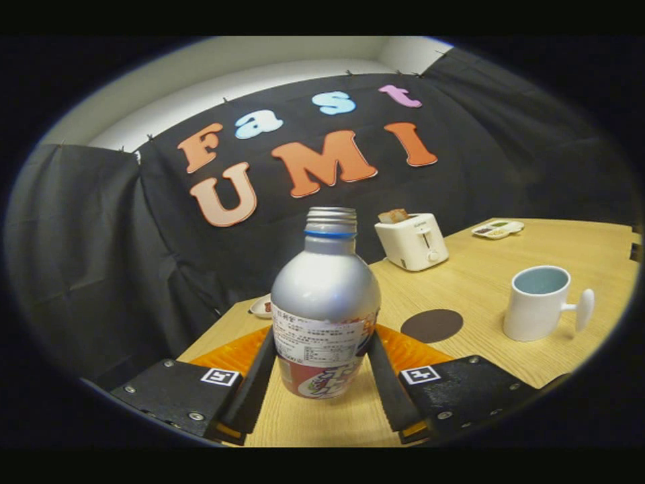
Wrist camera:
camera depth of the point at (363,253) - 87.9 centimetres
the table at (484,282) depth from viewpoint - 33.3 centimetres
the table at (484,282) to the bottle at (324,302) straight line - 39.4 centimetres
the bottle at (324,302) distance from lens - 9.7 centimetres
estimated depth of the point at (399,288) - 49.2 centimetres
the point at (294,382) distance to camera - 11.6 centimetres
